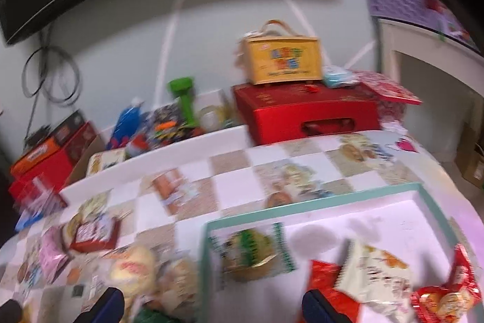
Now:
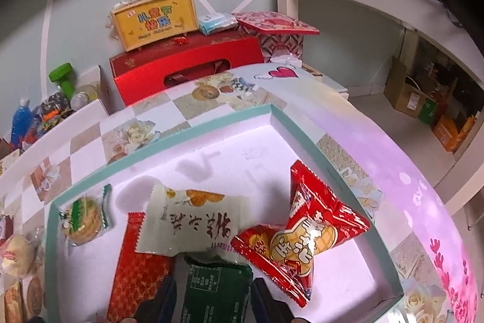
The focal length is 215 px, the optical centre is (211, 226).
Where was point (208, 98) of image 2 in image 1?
[356, 159]
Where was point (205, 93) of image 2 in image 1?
[353, 153]
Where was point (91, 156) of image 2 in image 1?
[241, 185]
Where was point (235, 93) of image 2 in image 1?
[377, 161]
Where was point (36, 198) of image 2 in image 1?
[161, 209]
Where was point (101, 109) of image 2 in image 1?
[242, 137]
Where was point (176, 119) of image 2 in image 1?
[333, 173]
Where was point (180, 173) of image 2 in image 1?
[352, 230]
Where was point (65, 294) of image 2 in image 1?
out of view
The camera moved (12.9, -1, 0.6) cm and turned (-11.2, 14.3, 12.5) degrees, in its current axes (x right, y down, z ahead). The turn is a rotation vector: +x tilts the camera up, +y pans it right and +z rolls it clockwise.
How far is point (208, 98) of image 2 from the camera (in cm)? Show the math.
Match in image 1: (356, 159)
Lens distortion: too large to triangulate
Estimated depth ≈ 27.4 cm
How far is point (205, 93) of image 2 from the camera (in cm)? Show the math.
Match in image 1: (353, 153)
Lens distortion: too large to triangulate
Estimated depth ≈ 28.1 cm
